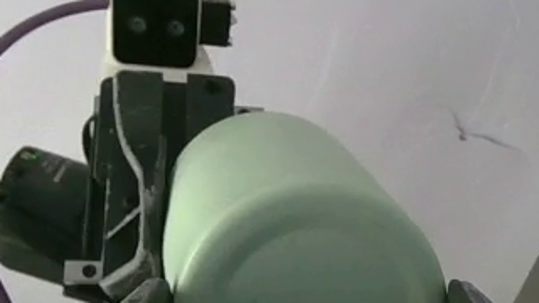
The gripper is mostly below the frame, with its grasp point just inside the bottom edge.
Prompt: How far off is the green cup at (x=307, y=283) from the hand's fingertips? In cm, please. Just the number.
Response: 1.5

